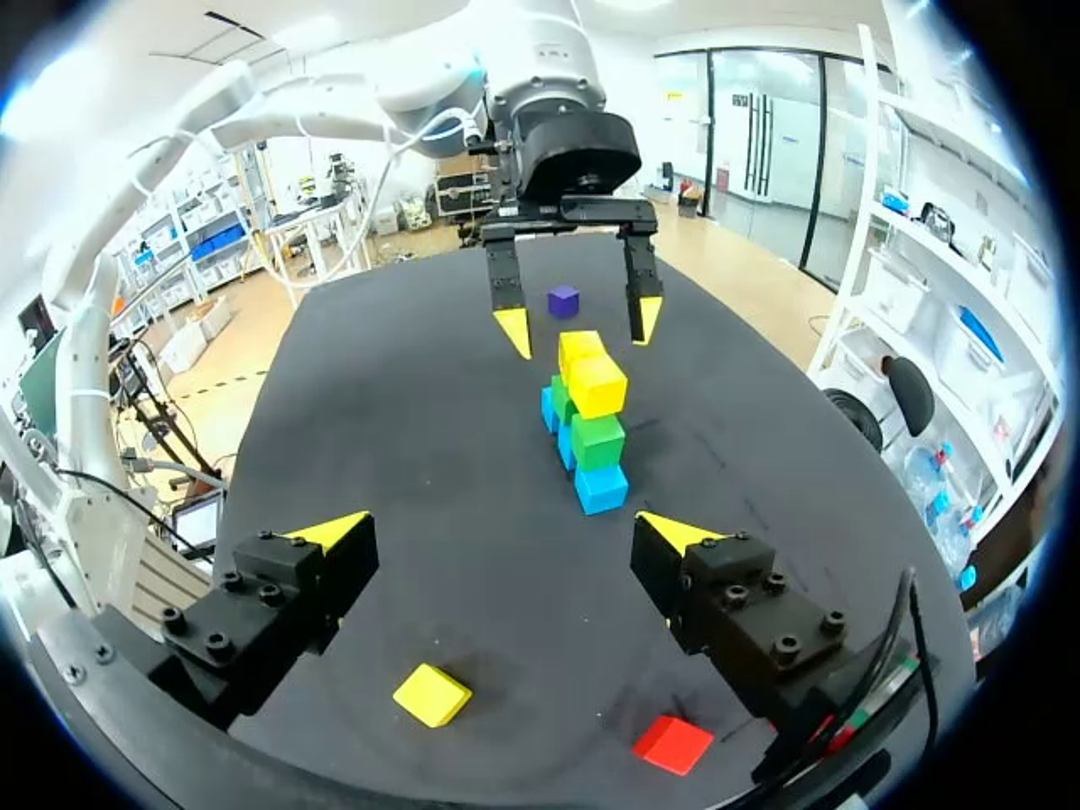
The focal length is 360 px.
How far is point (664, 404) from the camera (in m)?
0.330
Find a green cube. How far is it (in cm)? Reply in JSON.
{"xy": [598, 439], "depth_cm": 22.8}
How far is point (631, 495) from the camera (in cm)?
25.9
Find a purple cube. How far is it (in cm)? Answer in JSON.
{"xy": [564, 299], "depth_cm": 43.8}
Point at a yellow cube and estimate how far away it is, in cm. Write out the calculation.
Position in the image: (598, 380)
Edge pixels: (591, 356), (605, 416)
Size in pixels = √((605 - 591)² + (416 - 356)²) = 62 px
Actual size ≈ 4.1 cm
Distance = focal length × actual size / size in pixels = 360 × 4.1 / 62 = 23.8 cm
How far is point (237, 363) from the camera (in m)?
1.836
